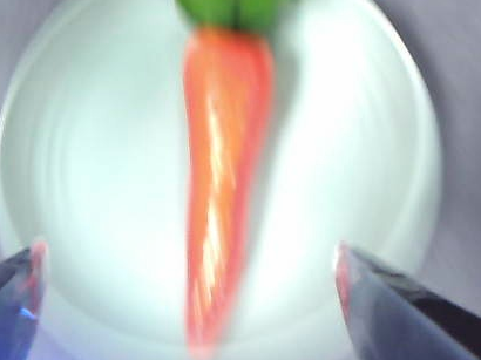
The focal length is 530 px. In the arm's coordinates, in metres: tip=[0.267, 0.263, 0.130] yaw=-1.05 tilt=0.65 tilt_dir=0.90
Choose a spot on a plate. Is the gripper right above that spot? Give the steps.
Plate: pixel (92, 156)
Where the gripper would land: (260, 266)
Error right in the image ~ -0.088 m
Error up in the image ~ 0.056 m
Image right, in the arm's axes = (cos(yaw), sin(yaw)) = (cos(-1.05), sin(-1.05)) = (0.498, -0.867)
Image up, in the arm's axes = (-sin(yaw), cos(yaw)) = (0.867, 0.498)
Move = error right * image right + error up * image up = -0.088 * (0.498, -0.867) + 0.056 * (0.867, 0.498) = (0.005, 0.104) m
Goal = tip + move = (0.267, 0.263) + (0.005, 0.104) = (0.272, 0.367) m
Distance to move = sqrt(0.005**2 + 0.104**2) = 0.104 m
Lined up (within 0.02 m)? 0.104 >= 0.02, so no
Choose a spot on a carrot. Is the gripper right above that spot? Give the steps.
Carrot: pixel (225, 134)
Where the gripper would land: (260, 266)
Error right in the image ~ -0.009 m
Error up in the image ~ 0.055 m
Image right, in the arm's axes = (cos(yaw), sin(yaw)) = (cos(-1.05), sin(-1.05)) = (0.498, -0.867)
Image up, in the arm's axes = (-sin(yaw), cos(yaw)) = (0.867, 0.498)
Move = error right * image right + error up * image up = -0.009 * (0.498, -0.867) + 0.055 * (0.867, 0.498) = (0.043, 0.035) m
Goal = tip + move = (0.267, 0.263) + (0.043, 0.035) = (0.310, 0.298) m
Distance to move = sqrt(0.043**2 + 0.035**2) = 0.055 m
Lined up (within 0.02 m)? 0.055 >= 0.02, so no
